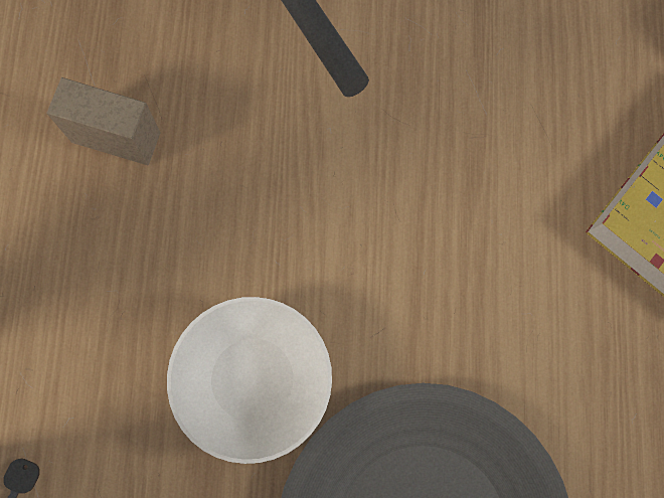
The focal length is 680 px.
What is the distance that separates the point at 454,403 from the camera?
546 mm

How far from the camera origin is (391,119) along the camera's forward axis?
2.001ft

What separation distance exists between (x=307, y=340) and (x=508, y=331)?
174 mm

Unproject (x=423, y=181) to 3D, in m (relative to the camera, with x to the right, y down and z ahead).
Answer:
(0.081, -0.059, 0.599)

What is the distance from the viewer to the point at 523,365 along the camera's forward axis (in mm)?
570

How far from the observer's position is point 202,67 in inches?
23.95

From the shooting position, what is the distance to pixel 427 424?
545 mm

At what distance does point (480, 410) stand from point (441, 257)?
13.3cm

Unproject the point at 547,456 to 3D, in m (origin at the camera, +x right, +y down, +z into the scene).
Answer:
(0.173, 0.166, 0.539)

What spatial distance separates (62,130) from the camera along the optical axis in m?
0.56

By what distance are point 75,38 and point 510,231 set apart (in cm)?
42.1

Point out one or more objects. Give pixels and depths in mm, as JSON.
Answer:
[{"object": "bowl", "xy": [249, 379], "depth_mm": 550}, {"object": "key", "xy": [18, 482], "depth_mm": 523}, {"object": "box", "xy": [105, 121], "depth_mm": 525}]

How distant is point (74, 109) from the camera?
20.70 inches

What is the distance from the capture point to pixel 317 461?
1.738ft
